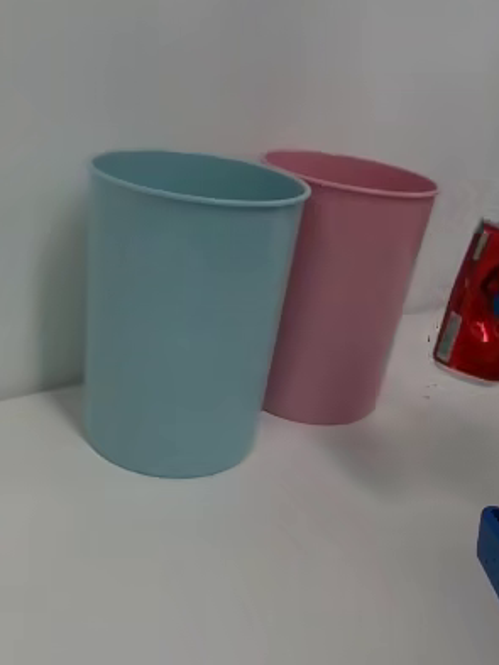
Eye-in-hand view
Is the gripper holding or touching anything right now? No, the blue piece at the right edge isn't visibly holding or touching anything.
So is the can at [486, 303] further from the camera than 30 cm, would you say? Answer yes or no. yes
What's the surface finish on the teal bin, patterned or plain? plain and smooth
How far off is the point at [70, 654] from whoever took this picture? 33 cm
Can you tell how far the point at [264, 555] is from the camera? 43 cm
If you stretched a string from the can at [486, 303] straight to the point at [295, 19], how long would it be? 33 cm
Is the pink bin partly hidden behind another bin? Yes, the bin in front of it covers part of its left side.
